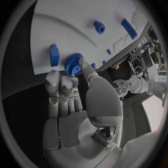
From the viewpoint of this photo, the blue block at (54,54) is 5.5 cm away.
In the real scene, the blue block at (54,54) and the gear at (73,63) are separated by 7.4 cm, point to point.
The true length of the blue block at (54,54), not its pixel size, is 3.1 cm.
